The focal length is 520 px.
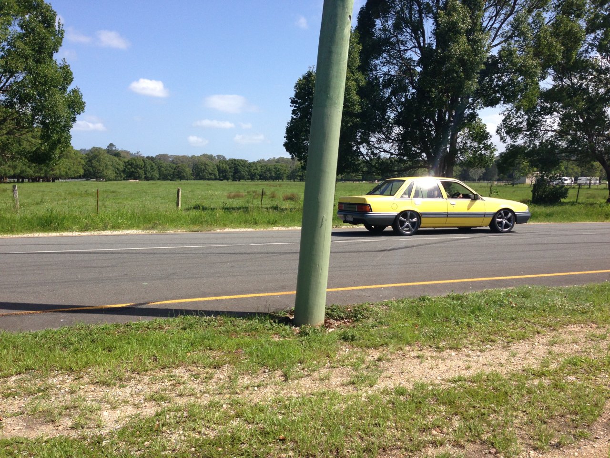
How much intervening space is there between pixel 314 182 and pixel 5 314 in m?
3.84

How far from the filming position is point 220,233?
15.4m

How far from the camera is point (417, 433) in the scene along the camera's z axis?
10.5ft

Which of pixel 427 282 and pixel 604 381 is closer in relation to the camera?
pixel 604 381

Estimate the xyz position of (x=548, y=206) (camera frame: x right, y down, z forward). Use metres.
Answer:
(13.63, -1.24, 29.06)

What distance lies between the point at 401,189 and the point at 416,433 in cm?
1159

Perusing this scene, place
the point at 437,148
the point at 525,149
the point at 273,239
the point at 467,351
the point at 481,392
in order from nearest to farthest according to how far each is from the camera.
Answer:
1. the point at 481,392
2. the point at 467,351
3. the point at 273,239
4. the point at 437,148
5. the point at 525,149

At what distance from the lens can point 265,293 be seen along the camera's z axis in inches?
276

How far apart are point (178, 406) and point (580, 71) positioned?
119 ft

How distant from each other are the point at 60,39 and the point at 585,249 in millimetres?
23808

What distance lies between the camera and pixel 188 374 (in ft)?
13.4

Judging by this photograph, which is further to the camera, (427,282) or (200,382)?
(427,282)

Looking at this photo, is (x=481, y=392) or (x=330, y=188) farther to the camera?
(x=330, y=188)

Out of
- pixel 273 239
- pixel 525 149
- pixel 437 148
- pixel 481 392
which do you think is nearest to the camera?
pixel 481 392

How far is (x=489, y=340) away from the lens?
197 inches

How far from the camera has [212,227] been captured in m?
17.0

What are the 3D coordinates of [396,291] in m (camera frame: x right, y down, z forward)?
(1.29, 0.87, 7.27)

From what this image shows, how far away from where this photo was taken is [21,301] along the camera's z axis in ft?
21.2

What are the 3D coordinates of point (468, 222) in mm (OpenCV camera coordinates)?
(4747, -200, 15039)

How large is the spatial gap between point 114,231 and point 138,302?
9908 mm

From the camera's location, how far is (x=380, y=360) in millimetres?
4461

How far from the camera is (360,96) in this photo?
24.6 meters

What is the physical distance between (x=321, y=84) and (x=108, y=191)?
194ft
